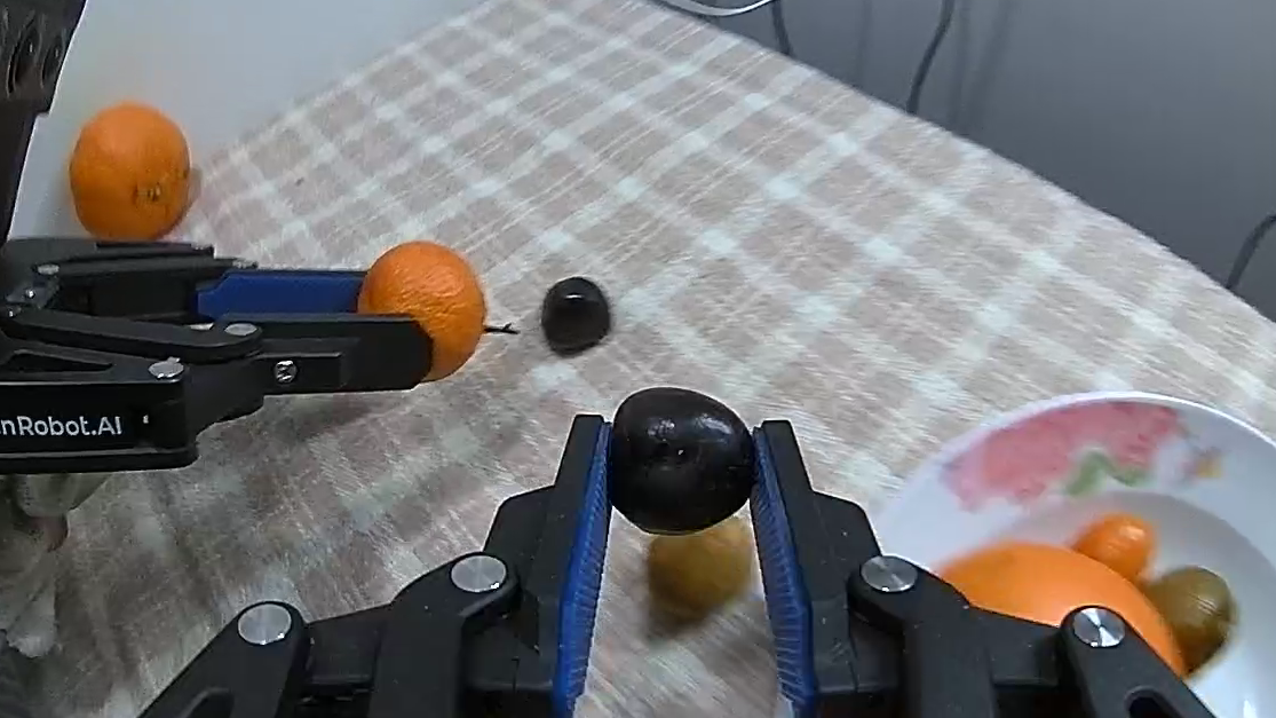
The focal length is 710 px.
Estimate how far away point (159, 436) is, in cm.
9.9
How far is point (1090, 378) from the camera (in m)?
0.206
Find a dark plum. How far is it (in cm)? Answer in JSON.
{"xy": [679, 472], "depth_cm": 10.9}
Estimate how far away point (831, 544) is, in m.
0.086
